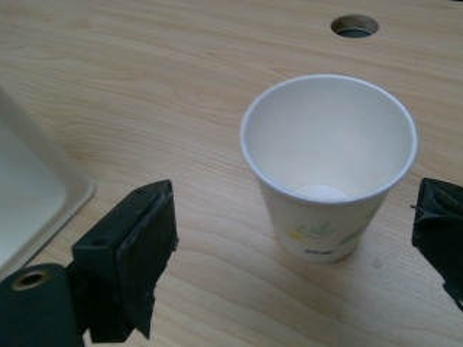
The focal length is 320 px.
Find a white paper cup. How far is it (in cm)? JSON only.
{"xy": [327, 132], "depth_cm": 16.5}
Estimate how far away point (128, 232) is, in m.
0.07
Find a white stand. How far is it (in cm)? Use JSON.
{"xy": [25, 188], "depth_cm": 21.2}
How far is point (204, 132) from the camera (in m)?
0.25
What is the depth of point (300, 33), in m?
0.33
